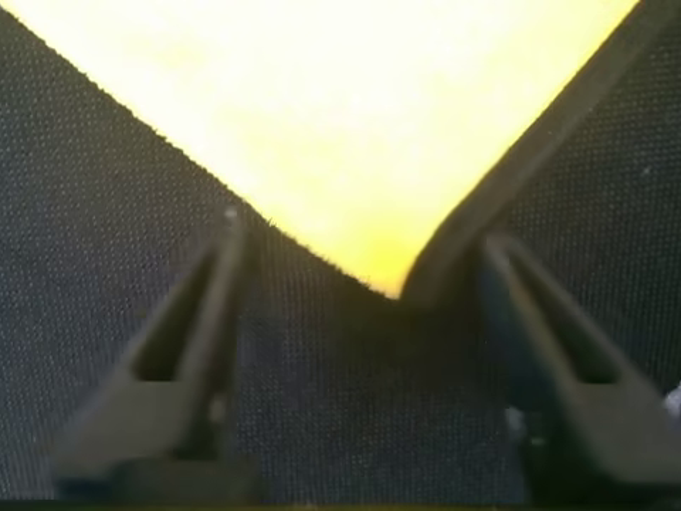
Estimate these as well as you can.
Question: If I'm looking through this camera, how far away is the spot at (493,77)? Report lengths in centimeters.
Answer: Approx. 12 centimeters.

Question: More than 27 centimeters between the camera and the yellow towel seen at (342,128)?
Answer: No.

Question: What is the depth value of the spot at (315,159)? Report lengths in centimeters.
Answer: Approx. 12 centimeters.

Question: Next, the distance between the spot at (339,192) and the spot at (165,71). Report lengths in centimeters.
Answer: Approx. 5 centimeters.

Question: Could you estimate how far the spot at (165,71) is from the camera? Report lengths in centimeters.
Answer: Approx. 11 centimeters.

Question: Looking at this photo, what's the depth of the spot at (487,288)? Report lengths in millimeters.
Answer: Approx. 128 millimeters.

